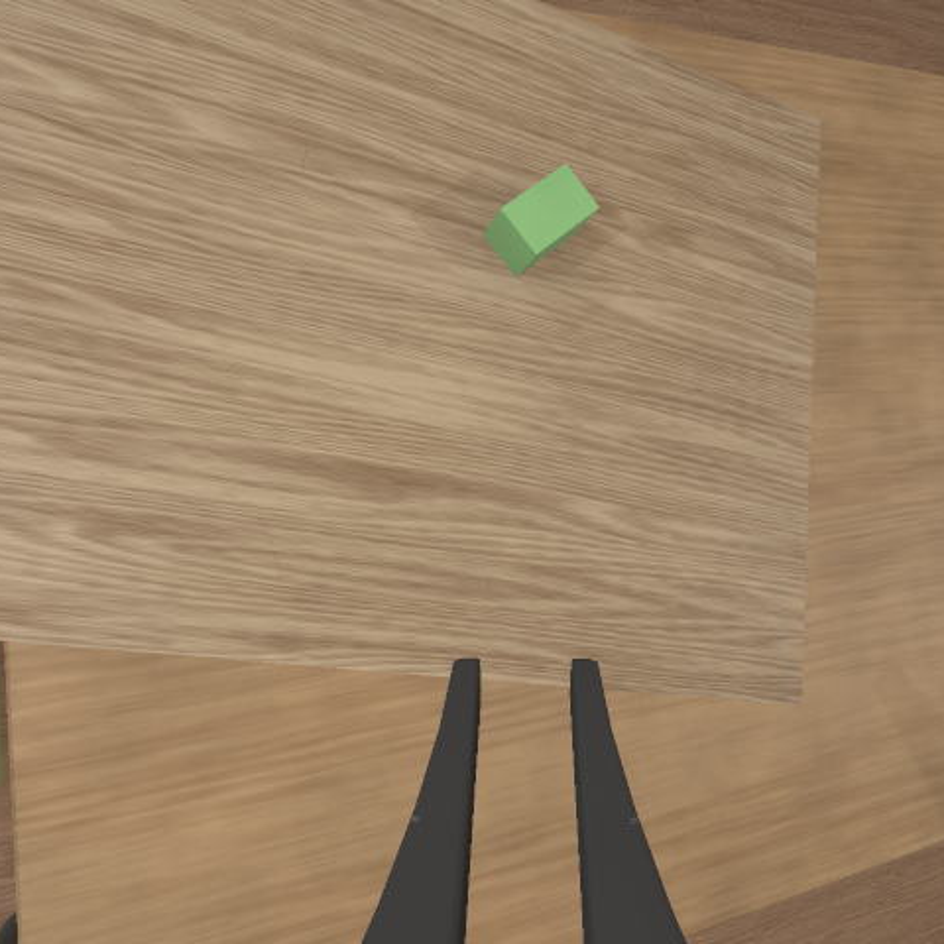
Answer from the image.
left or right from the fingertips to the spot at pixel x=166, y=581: left
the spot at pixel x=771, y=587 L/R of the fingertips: right
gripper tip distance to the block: 31 cm
